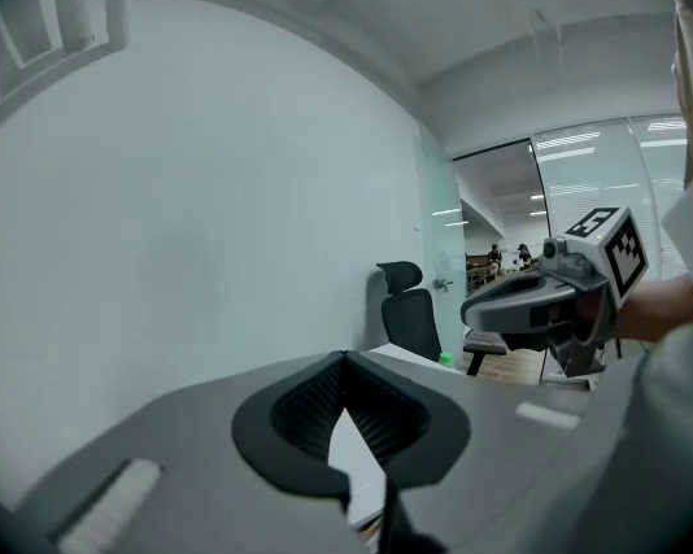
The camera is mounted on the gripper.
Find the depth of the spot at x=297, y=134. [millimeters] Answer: 713 mm
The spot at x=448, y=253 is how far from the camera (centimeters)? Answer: 162.7 cm
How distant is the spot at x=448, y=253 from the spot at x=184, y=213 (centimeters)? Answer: 181.7 cm
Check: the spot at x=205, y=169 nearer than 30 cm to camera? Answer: no
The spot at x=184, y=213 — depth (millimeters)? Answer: 476 mm
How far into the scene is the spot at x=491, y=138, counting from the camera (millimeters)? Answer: 1514 mm
